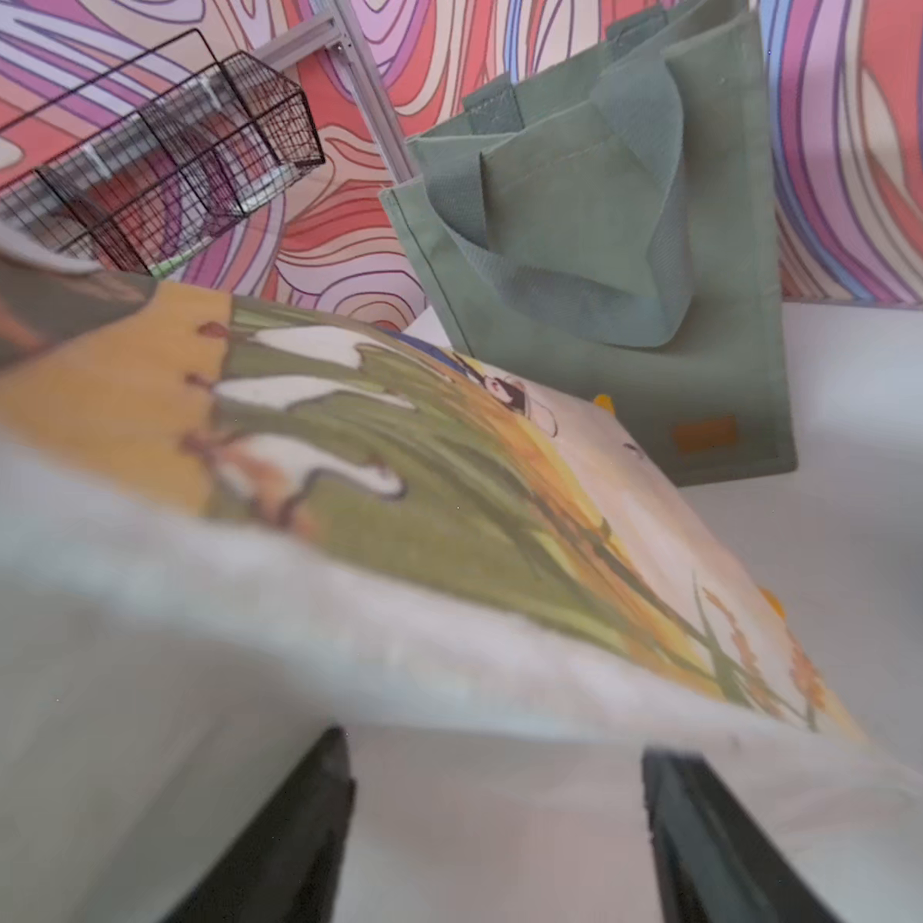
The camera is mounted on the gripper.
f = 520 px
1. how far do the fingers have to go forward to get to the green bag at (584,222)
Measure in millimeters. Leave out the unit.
319
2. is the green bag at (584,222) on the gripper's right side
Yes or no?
Yes
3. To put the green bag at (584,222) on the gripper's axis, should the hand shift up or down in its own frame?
up
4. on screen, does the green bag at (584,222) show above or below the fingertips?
Above
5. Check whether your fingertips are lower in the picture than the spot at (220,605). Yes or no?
Yes
